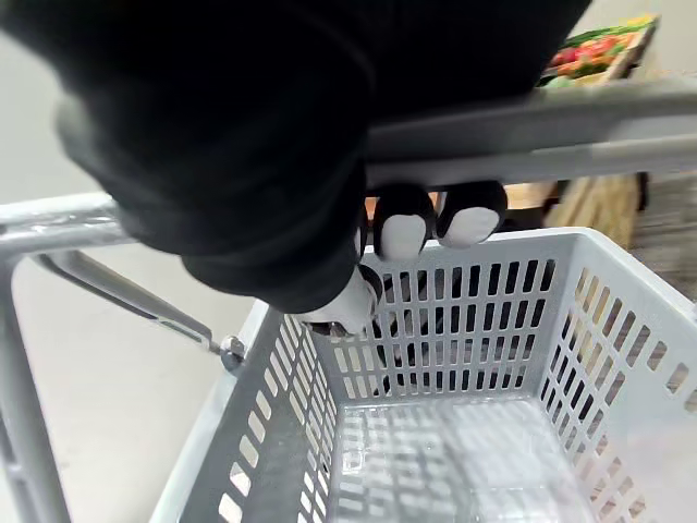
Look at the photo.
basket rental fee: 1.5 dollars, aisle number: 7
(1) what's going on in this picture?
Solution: a black gripper with white fingertips is held over a gray plastic basket with slotted sides, with some colorful produce in the background.
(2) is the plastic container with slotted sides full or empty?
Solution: it's empty
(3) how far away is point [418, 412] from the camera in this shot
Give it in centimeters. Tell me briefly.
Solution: From where the picture was taken, point [418, 412] is about 35.5 cm away.
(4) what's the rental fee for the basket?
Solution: 1.5 dollars
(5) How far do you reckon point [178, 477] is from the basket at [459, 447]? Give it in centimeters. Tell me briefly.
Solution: The distance from point [178, 477] to the basket at [459, 447] is 29.0 cm.
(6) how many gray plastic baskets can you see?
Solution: just one
